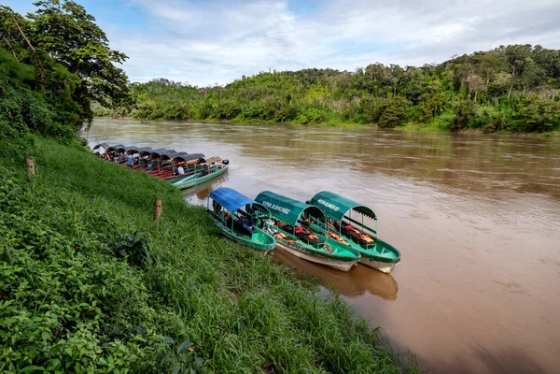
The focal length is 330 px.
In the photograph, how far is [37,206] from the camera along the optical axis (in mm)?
5441

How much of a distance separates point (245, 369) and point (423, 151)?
32407 mm

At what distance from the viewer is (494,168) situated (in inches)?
939

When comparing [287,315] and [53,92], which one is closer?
[287,315]

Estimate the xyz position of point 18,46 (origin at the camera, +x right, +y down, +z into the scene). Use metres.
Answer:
(-9.31, -5.00, 11.88)

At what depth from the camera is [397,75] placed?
7512cm

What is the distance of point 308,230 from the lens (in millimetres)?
10797

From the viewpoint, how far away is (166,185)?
13805 millimetres

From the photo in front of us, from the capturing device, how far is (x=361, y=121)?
6588 cm

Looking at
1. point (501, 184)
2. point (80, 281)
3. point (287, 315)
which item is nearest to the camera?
point (80, 281)

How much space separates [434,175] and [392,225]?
10.9 meters

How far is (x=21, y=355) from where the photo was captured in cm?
253

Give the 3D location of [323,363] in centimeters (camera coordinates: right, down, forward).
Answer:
(65, 264, 502)

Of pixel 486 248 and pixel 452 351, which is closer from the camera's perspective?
pixel 452 351

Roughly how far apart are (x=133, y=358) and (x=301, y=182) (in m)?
16.8

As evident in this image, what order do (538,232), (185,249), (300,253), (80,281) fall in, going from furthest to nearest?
(538,232), (300,253), (185,249), (80,281)

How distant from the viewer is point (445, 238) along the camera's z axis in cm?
1173

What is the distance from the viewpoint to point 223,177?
69.1ft

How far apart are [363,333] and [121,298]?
4.41 m

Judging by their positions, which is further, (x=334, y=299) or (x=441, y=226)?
(x=441, y=226)

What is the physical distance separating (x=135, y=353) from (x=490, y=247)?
454 inches

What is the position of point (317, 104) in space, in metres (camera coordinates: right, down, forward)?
(8.64, -18.89, 76.38)

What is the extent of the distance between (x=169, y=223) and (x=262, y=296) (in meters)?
3.57
